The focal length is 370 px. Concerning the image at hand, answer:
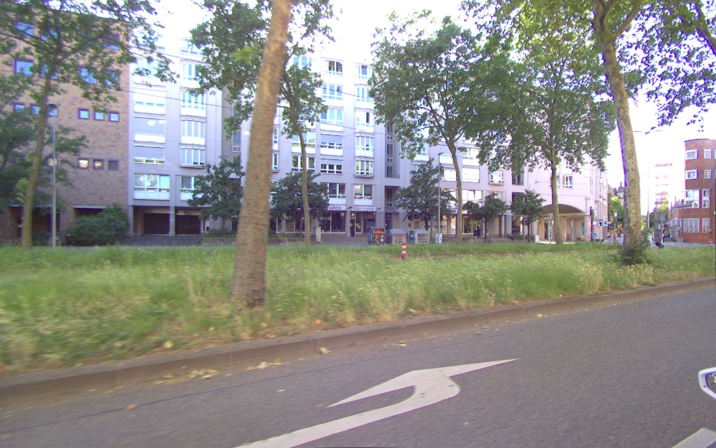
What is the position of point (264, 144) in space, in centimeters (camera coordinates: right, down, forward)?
(-145, -120, 558)

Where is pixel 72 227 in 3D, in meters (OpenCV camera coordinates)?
(-23.39, 0.08, 29.80)

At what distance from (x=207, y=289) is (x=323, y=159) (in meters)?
35.7

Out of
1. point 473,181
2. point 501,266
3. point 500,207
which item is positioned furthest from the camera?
point 473,181

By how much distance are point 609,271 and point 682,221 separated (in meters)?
76.0

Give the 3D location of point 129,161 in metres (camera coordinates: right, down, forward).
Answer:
(-22.16, -6.01, 35.12)

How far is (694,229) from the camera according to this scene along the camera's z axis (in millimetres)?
64874

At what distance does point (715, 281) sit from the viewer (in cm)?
1044

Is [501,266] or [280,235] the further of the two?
[280,235]

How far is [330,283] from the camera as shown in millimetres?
6824

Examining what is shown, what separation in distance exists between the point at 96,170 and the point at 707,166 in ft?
302

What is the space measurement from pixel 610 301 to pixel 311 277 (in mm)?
6113

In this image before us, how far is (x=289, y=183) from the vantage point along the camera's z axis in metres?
36.3

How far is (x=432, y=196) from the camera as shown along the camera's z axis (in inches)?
1656

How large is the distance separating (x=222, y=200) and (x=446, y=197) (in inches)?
862

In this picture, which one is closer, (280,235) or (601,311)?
(601,311)

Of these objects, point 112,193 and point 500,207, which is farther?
point 500,207

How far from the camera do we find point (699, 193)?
213 ft

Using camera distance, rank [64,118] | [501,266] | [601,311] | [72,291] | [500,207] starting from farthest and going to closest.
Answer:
1. [500,207]
2. [64,118]
3. [501,266]
4. [601,311]
5. [72,291]

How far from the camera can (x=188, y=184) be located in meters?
37.1

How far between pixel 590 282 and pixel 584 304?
1.24 meters

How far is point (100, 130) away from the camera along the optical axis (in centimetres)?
3434

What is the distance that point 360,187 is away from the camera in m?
42.6
